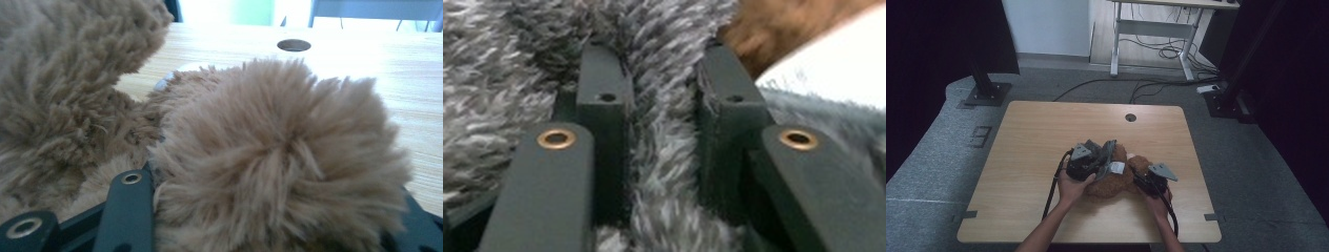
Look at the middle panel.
- Roughly how much farther back than pixel [535, 171] is pixel [681, 188]?
- approx. 25 mm
- What is the depth value of pixel [616, 48]?
- approx. 105 mm
- What's the camera depth reading for pixel [691, 9]?
- approx. 98 mm
- Checking: how far is pixel [668, 34] from my camera right now?
- approx. 99 mm
- Estimate depth: pixel [704, 9].
- approx. 99 mm
